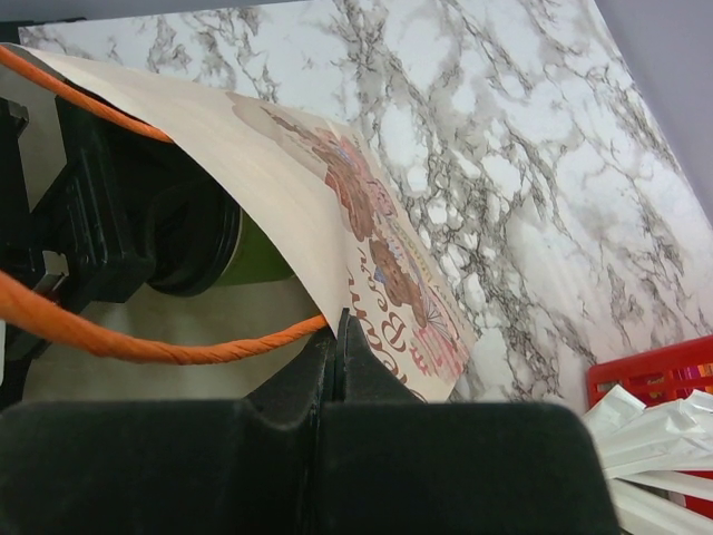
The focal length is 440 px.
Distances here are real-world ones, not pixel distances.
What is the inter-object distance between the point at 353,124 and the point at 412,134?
2.65 inches

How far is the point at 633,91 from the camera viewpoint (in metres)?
0.57

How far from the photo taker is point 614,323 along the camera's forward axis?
47.4 cm

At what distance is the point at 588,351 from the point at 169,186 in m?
0.44

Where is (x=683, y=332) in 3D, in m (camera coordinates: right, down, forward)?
(0.366, 0.071, 0.489)

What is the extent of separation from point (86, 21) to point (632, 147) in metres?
0.65

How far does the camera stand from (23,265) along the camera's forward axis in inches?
5.18

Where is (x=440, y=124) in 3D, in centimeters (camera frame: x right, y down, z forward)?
(9.3, -16.6, 49.9)

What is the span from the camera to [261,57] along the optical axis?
47.6 cm

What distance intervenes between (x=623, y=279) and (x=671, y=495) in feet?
0.91

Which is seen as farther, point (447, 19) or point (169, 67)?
point (447, 19)

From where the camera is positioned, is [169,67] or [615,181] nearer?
[169,67]

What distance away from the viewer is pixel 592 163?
0.53 m

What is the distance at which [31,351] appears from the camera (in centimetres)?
15.0

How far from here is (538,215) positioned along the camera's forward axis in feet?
1.61

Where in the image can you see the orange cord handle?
(167, 346)

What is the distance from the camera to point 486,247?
1.534 ft

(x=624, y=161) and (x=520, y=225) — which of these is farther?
(x=624, y=161)
